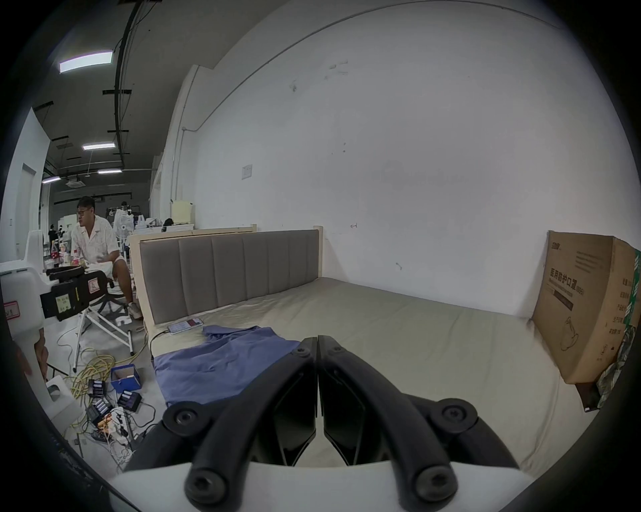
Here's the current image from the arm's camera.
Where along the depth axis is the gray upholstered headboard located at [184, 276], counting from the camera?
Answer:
671mm.
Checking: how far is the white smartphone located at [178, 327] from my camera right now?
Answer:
588mm.
